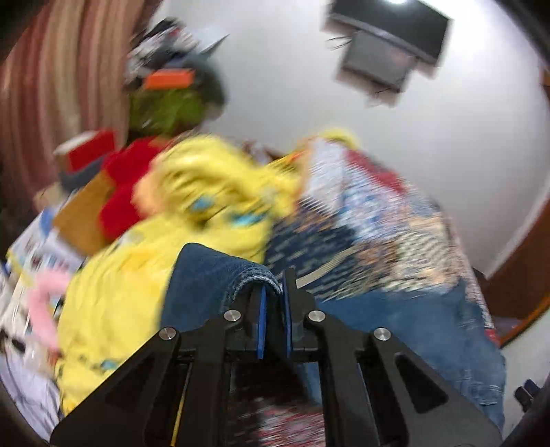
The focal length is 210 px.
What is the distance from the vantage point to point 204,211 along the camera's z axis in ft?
0.99

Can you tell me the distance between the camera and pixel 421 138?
106.5 cm

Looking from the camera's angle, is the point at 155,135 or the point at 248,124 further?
the point at 248,124

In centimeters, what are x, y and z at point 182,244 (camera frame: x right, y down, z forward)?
(-14.1, 3.5, 29.6)

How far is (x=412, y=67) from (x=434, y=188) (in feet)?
2.86

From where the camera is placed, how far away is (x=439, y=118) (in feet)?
3.06

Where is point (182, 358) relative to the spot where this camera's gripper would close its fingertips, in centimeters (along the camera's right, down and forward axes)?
(-3.3, 1.4, -7.2)

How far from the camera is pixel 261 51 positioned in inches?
40.45

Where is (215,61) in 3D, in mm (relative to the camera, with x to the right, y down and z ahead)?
(-422, -1121, 1118)

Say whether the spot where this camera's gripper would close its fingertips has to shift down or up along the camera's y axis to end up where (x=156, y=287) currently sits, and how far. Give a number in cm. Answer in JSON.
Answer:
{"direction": "down", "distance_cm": 5.2}

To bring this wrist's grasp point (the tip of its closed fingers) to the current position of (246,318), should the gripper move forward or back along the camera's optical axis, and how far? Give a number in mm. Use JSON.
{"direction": "back", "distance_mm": 52}

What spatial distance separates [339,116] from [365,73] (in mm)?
341

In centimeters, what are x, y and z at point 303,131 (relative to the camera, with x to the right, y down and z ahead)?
(18.5, -59.9, 130.1)

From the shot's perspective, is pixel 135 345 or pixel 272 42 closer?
pixel 135 345

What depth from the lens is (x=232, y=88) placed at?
4.032 feet

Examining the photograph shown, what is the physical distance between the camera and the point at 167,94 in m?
0.92

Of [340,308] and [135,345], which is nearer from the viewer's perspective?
[135,345]

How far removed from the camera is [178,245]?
0.965 ft

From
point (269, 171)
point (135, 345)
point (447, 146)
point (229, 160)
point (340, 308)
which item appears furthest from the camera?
point (447, 146)

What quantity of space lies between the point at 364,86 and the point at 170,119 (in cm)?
117.6

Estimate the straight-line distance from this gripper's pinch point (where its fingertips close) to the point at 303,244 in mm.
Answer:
248

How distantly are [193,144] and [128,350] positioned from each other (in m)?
0.33

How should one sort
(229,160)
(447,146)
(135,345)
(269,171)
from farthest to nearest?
(447,146)
(269,171)
(229,160)
(135,345)

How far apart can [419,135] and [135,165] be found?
1481mm

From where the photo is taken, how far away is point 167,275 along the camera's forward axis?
25.6 cm

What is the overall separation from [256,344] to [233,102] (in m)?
1.53

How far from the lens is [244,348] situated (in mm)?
65
